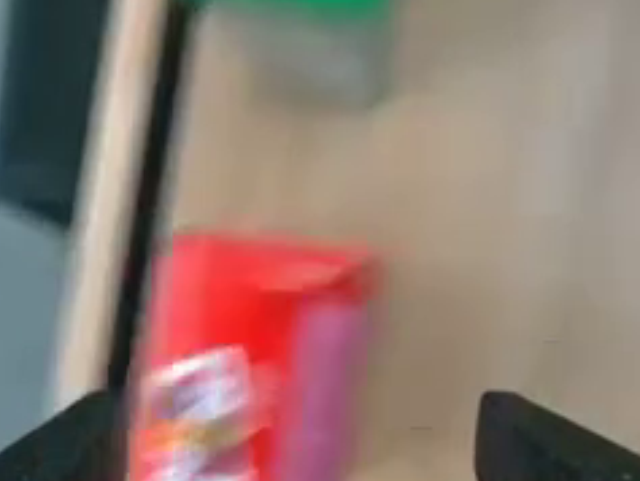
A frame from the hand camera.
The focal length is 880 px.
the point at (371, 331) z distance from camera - 282 mm
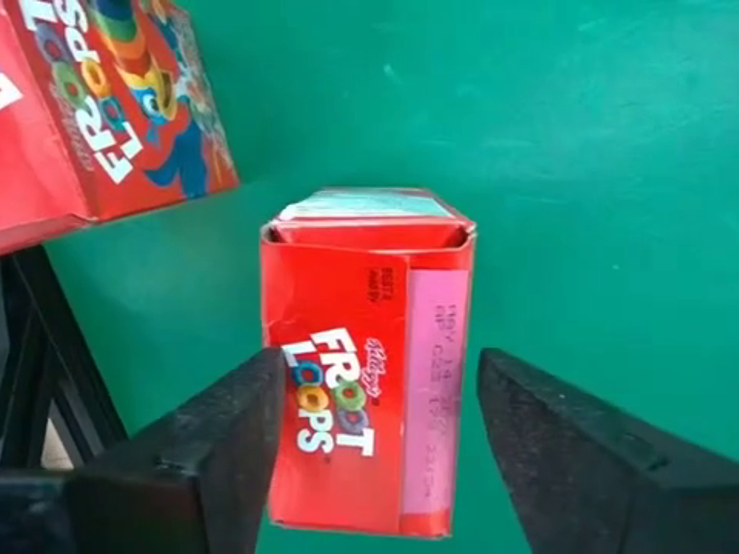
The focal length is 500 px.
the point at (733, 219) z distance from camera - 221 mm
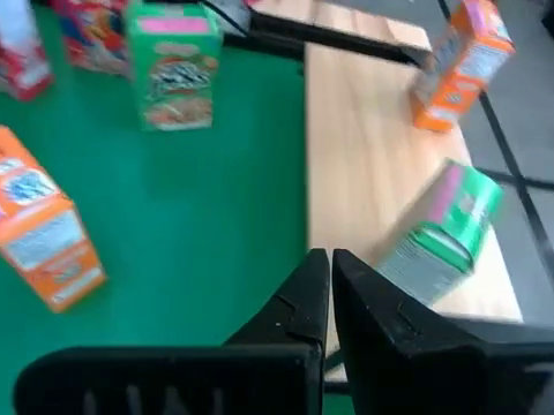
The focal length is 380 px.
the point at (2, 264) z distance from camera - 309 mm
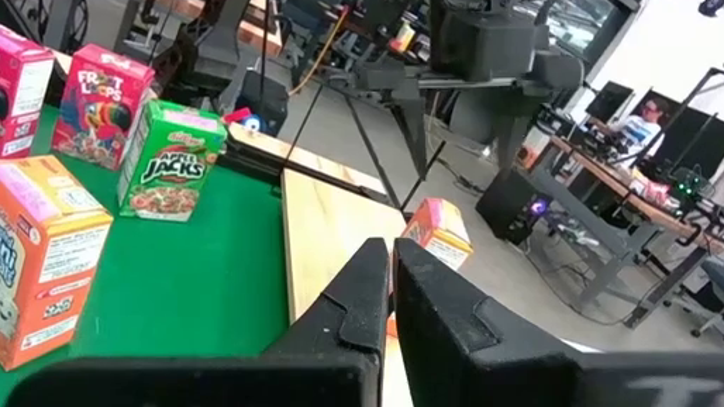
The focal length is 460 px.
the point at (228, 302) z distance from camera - 446 mm
